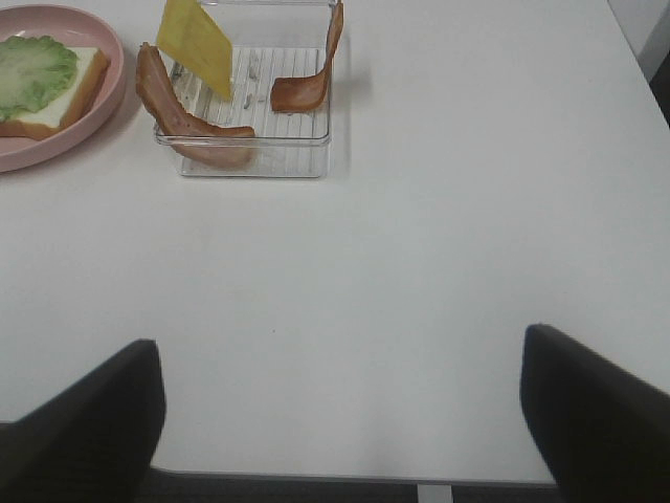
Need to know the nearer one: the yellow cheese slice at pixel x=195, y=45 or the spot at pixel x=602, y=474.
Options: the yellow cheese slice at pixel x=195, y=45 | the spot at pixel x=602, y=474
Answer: the spot at pixel x=602, y=474
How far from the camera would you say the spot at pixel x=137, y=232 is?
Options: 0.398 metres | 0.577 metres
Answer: 0.398 metres
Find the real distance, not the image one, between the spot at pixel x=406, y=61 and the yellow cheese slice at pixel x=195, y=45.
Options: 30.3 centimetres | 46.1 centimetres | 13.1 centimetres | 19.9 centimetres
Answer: 19.9 centimetres
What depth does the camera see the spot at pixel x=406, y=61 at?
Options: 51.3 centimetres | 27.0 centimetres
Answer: 51.3 centimetres
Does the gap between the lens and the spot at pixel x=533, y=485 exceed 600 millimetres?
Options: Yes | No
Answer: No
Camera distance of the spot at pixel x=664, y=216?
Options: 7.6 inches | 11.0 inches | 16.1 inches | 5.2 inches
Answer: 16.1 inches
